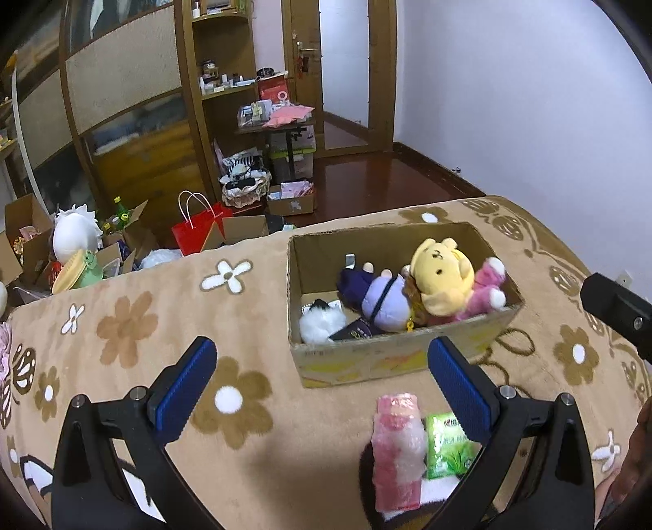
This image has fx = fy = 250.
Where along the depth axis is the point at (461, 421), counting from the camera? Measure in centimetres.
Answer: 6.8 cm
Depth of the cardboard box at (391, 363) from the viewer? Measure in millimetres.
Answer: 233 mm
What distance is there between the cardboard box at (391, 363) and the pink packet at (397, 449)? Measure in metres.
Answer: 0.093 m
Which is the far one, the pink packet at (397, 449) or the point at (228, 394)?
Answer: the point at (228, 394)
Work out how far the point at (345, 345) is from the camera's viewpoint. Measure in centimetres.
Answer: 19.0 cm
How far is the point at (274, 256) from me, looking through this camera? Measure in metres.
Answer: 0.431 m
